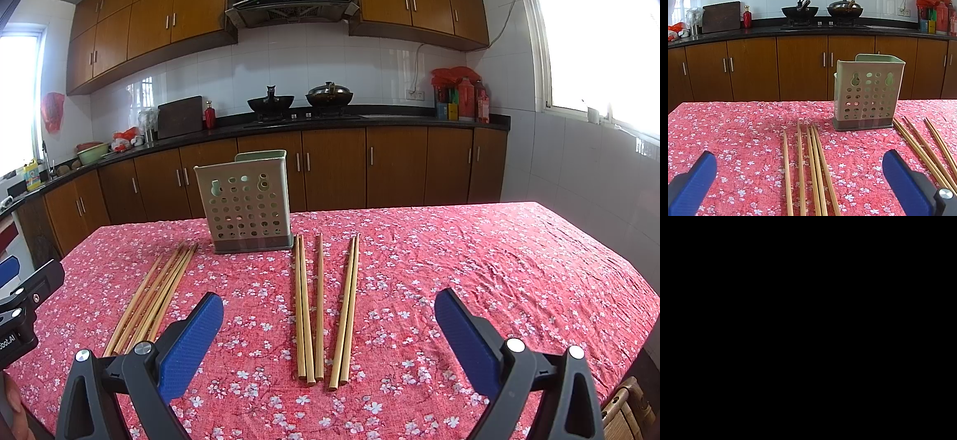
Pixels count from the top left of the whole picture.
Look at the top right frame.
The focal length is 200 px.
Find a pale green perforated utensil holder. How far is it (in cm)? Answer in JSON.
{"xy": [868, 91], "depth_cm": 35.6}
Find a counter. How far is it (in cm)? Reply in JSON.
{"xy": [801, 29], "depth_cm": 140.9}
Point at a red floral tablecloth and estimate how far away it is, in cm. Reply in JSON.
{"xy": [737, 133], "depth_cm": 38.6}
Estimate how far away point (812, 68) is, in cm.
148.6
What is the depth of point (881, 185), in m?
0.245
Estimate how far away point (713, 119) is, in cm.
43.6
